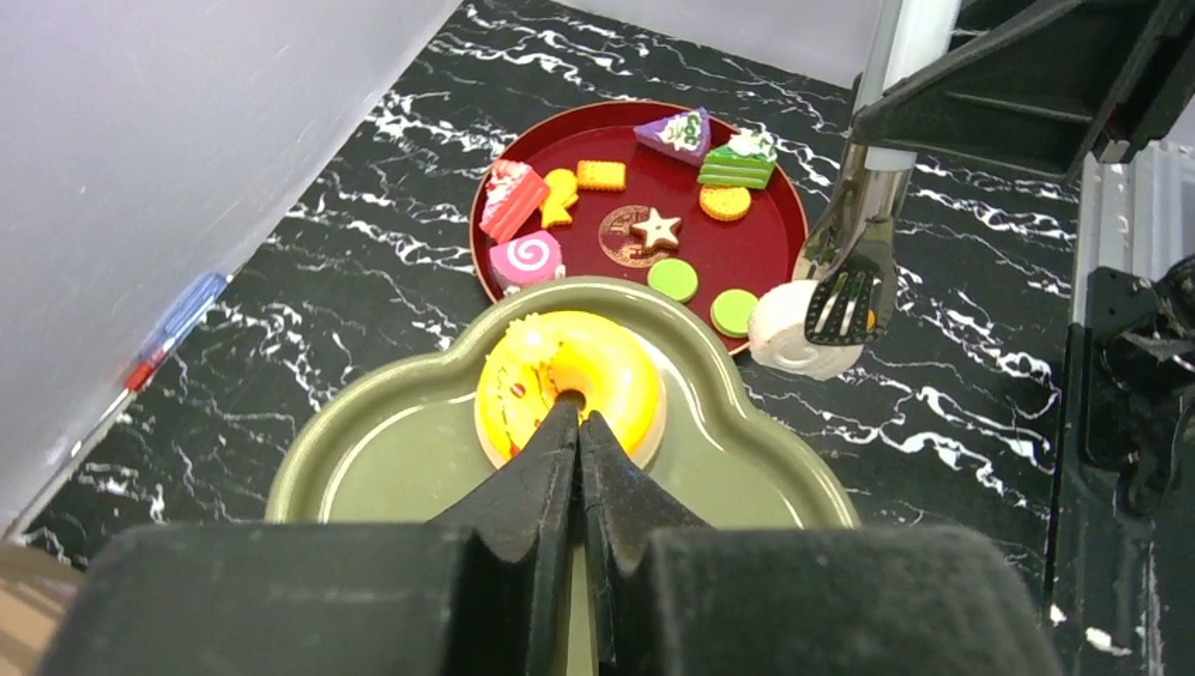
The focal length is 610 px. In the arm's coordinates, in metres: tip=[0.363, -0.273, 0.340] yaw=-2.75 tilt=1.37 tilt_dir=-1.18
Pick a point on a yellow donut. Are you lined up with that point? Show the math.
Yellow donut: pixel (613, 379)
Where the gripper would land, going straight down: (571, 581)
Offset right in the picture ≈ 0.013 m
Offset up in the picture ≈ 0.034 m
Picture right, in the arm's axes = (cos(yaw), sin(yaw)) = (cos(-2.75), sin(-2.75)) = (-0.924, -0.382)
Picture up, in the arm's axes = (-sin(yaw), cos(yaw)) = (0.382, -0.924)
Move = offset right × picture right + offset up × picture up = 0.013 × (-0.924, -0.382) + 0.034 × (0.382, -0.924) = (0.001, -0.036) m
Goal = tip + move = (0.363, -0.273) + (0.001, -0.036) = (0.364, -0.309) m
Length of the move = √(0.001² + (-0.036)²) = 0.036 m
Lined up (within 0.02 m)? 0.036 ≥ 0.02, so no
